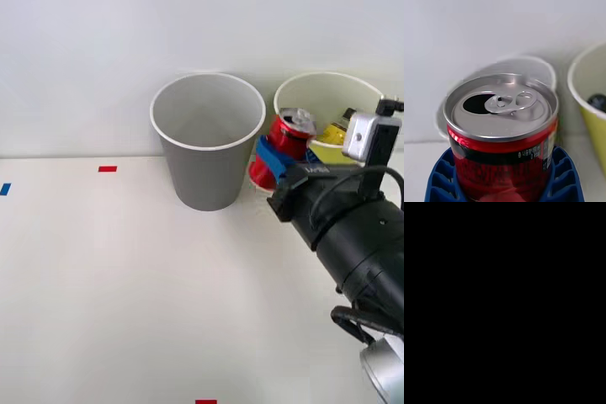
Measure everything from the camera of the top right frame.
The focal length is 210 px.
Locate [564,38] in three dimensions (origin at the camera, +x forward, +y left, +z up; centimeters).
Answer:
(33.1, -10.0, 10.4)

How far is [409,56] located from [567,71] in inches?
13.13

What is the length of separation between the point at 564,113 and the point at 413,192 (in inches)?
16.62

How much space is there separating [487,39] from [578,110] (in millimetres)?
241

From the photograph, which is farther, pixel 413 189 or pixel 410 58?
pixel 413 189

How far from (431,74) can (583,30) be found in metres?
0.331

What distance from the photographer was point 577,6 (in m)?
0.294

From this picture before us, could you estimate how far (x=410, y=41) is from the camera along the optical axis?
412mm

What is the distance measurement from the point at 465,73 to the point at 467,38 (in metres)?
0.085

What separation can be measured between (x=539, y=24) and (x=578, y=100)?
15.0cm

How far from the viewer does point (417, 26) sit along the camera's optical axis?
0.387 meters

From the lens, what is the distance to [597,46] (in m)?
0.318

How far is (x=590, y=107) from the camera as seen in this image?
23.3 cm

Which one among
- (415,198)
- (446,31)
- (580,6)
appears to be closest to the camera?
(580,6)

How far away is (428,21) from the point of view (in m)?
0.375

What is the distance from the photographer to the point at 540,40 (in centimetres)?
34.3

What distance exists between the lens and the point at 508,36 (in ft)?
1.154

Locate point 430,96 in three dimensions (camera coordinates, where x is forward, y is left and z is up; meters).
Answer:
(0.518, 0.188, 0.012)

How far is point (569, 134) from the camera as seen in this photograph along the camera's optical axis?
50.0 cm

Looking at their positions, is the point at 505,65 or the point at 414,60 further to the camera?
the point at 414,60

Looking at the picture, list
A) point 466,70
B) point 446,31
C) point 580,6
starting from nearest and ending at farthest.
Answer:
point 580,6 < point 446,31 < point 466,70

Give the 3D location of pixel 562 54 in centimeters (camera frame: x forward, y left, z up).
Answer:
(35.4, -10.0, 8.2)

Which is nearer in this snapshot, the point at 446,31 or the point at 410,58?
the point at 446,31
